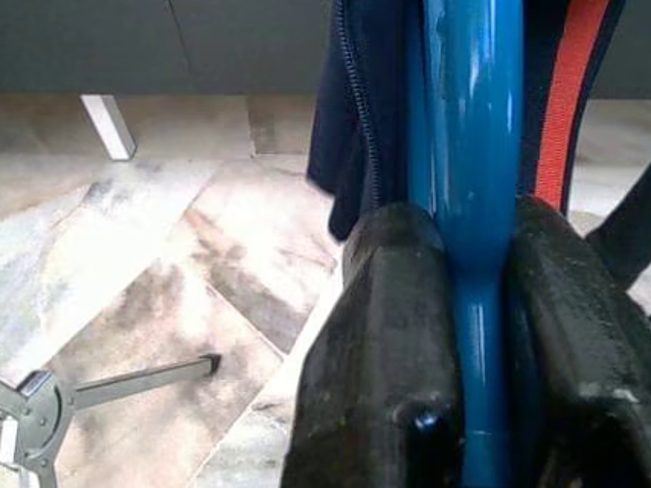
<question>What's the camera's distance to point [157, 462], in cm? A rough figure will do. Use a full sentence.</question>
<answer>By my estimate, point [157, 462] is 83cm from the camera.</answer>
<question>Compared with point [112, 348], is point [136, 171] closer to the camera? True or false?</question>
<answer>False.</answer>
<question>the depth at point [246, 357], in cm? A rough figure will do. Use a full sentence.</question>
<answer>Measured from the camera, point [246, 357] is 93cm away.</answer>
<question>Determine whether point [171, 0] is positioned at a distance of less than 40cm from the camera. True or false?</question>
<answer>False.</answer>
<question>What's the distance to point [401, 40] from the camera position, in cm? A rough figure will do. Use a full sentence.</question>
<answer>From the lens, point [401, 40] is about 11cm away.</answer>
<question>How far is point [464, 208] to point [246, 357], in cm? A rough figure will do. Use a full sentence.</question>
<answer>The distance of point [464, 208] from point [246, 357] is about 89cm.</answer>
<question>the depth at point [464, 208], in cm? A rough figure will do. Use a full sentence.</question>
<answer>From the viewpoint of this photo, point [464, 208] is 7cm away.</answer>
